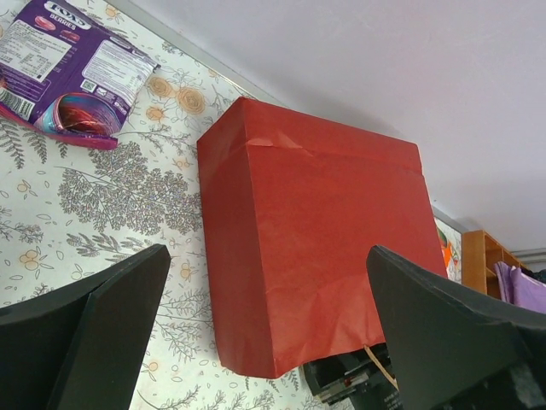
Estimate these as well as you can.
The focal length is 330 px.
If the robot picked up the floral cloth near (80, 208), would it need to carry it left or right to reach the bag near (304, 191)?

right

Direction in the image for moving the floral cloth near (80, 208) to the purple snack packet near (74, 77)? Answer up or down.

up

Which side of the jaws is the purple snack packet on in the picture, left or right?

left

